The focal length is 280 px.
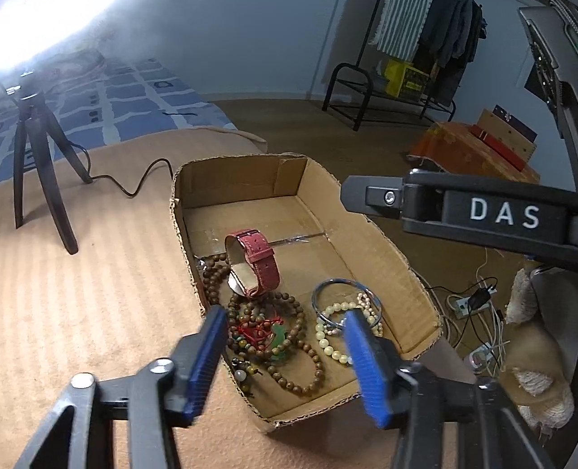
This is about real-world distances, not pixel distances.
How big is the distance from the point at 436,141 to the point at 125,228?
1.493 m

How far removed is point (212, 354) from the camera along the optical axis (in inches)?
3.34

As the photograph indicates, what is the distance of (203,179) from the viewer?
11.81 inches

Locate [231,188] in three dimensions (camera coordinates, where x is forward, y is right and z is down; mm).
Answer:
(325, -68, -56)

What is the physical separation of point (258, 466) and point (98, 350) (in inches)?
6.26

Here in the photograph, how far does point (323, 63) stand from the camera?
176.1 cm

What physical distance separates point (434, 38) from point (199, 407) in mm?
2285

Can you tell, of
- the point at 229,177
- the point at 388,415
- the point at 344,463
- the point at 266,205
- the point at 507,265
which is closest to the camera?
the point at 388,415

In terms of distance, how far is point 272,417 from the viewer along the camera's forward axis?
0.175 meters

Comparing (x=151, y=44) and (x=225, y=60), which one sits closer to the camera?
(x=151, y=44)

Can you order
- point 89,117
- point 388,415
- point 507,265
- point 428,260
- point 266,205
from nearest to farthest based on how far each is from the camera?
point 388,415, point 266,205, point 89,117, point 428,260, point 507,265

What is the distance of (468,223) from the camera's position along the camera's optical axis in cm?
7.4

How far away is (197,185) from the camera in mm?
301

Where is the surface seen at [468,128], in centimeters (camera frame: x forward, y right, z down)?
(143.4, 116.2, -69.5)

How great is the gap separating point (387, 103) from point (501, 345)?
2211 mm

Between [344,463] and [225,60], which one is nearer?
[344,463]

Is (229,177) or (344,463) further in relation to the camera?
(229,177)

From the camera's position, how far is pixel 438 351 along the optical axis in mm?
258

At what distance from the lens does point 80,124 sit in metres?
0.468

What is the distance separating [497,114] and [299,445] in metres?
1.891

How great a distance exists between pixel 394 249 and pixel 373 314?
2.62 inches

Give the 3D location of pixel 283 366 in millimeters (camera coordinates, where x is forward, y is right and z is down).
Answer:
(205, -4, 106)

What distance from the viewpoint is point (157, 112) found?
21.75 inches
